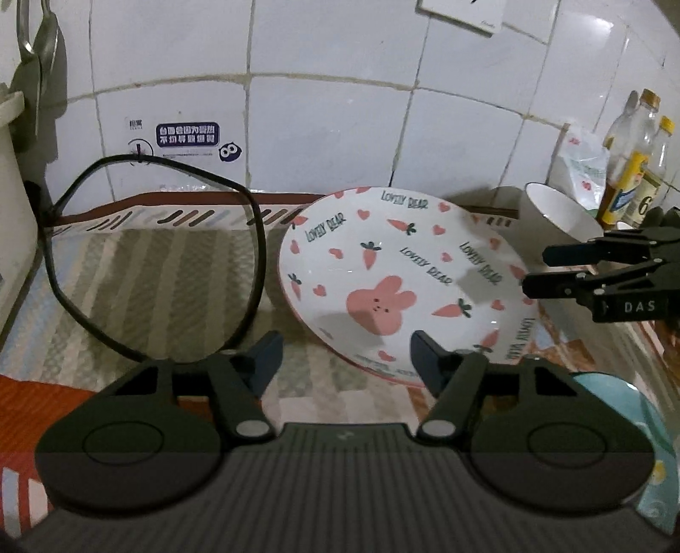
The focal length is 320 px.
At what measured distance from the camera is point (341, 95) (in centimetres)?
25.5

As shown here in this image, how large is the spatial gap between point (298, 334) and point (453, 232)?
6.78 inches

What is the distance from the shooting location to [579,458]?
4.0 cm

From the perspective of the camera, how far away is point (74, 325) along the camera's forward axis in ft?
0.542

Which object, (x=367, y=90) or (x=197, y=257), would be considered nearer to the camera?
(x=197, y=257)

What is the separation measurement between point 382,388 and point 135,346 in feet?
0.528

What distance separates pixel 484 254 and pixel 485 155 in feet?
0.448

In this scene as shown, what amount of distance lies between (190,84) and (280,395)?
252mm

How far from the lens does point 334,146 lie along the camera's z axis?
290 millimetres

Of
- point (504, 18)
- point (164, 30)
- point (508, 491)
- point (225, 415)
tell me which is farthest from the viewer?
point (504, 18)

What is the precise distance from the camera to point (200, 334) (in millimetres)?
188

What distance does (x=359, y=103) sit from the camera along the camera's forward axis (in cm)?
26.4

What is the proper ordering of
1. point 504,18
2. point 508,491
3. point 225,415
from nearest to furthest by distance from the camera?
point 508,491
point 225,415
point 504,18

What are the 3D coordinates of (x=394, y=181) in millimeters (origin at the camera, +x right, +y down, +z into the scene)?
(55, -87, 332)

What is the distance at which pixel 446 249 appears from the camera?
27.8 centimetres

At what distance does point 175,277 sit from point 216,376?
6.35 inches

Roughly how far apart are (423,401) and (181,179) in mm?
284

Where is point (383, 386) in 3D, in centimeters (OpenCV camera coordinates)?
(2.5, 7.6, 18.5)

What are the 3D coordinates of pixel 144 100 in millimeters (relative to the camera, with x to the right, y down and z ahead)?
(-175, -143, 212)

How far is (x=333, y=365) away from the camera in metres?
0.191

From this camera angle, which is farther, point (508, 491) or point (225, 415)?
point (225, 415)

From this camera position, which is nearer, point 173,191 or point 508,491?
point 508,491

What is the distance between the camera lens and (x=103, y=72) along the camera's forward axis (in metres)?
0.180
